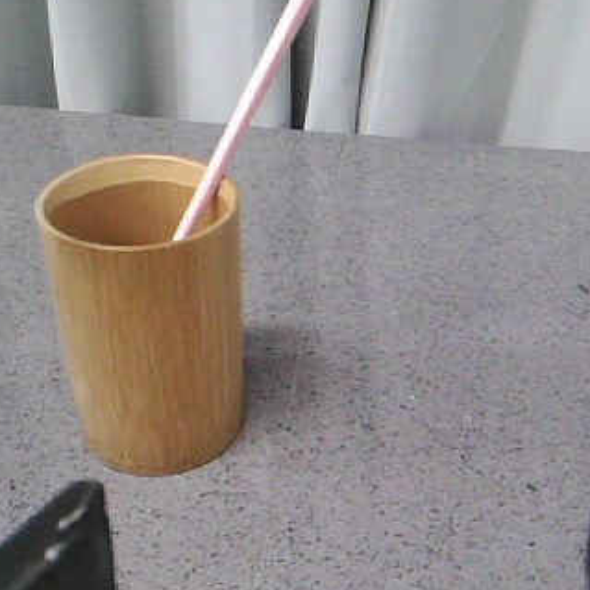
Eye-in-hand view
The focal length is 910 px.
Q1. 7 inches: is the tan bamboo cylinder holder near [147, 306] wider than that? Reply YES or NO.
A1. NO

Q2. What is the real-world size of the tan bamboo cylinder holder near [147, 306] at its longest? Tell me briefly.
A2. I'd say 5.8 inches.

